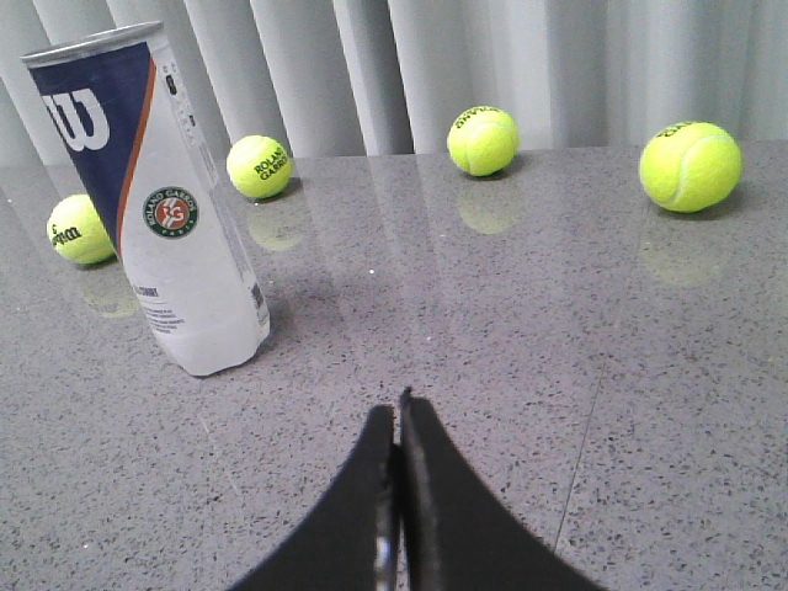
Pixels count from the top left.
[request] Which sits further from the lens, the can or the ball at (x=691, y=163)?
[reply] the ball
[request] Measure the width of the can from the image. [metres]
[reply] 0.067 m
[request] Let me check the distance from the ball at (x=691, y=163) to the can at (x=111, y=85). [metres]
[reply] 0.372 m
